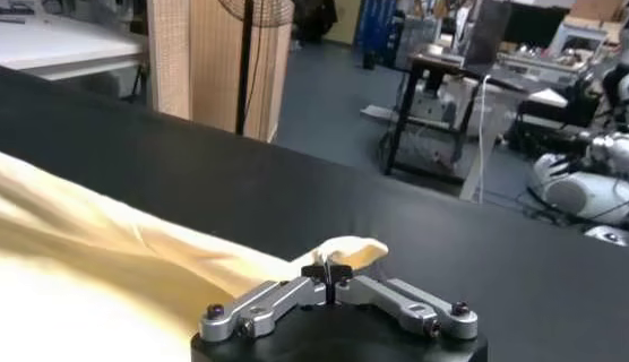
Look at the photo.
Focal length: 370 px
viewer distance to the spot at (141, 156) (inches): 19.3
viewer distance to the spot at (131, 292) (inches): 11.1
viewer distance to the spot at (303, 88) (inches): 160.4
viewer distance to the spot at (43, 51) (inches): 34.8
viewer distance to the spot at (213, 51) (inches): 73.1
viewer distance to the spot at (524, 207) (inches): 94.4
